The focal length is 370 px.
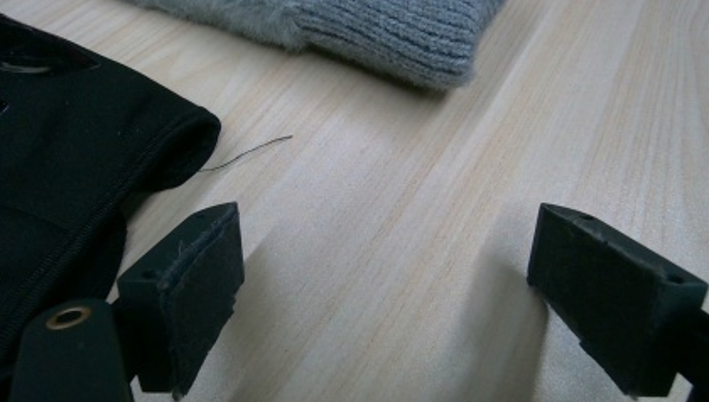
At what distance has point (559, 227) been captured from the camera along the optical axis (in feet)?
0.261

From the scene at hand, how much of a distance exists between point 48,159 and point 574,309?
0.140m

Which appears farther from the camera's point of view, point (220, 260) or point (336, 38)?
point (336, 38)

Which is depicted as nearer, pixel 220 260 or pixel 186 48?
pixel 220 260

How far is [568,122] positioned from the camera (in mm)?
132

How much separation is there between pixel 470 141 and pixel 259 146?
7.3cm

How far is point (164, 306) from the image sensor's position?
5.9 cm

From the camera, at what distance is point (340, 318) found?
0.101 m

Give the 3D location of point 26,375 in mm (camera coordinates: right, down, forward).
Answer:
(-42, 22, 47)

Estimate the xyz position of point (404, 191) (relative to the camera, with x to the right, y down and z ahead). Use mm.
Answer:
(16, -3, 119)

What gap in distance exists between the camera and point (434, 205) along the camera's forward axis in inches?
4.59

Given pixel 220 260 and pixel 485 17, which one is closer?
pixel 220 260

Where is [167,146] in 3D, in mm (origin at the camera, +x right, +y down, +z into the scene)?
(-55, -16, 108)

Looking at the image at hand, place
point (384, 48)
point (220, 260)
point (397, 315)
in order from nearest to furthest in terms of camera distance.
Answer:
point (220, 260) < point (397, 315) < point (384, 48)

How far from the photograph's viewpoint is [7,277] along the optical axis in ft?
0.291

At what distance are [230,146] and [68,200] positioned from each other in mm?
48

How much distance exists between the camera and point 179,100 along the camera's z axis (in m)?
0.118

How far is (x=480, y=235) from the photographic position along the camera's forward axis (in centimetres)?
11.2

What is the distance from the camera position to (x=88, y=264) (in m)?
0.098

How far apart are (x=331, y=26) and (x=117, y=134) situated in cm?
7.7

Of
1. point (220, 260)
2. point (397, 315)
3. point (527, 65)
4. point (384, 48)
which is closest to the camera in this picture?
point (220, 260)

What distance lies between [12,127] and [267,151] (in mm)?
72
